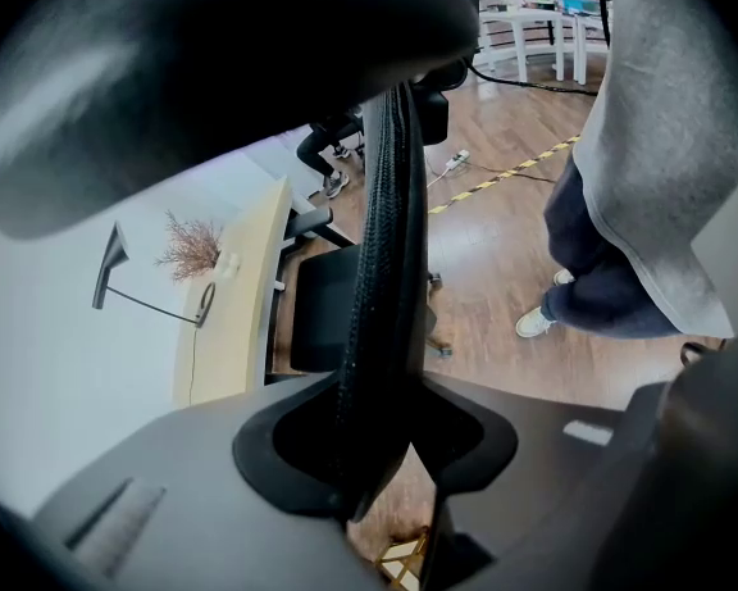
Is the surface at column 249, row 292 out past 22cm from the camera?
yes

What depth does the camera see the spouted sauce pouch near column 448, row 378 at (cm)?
not in frame

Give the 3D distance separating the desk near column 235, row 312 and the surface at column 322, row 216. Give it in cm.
41.6cm

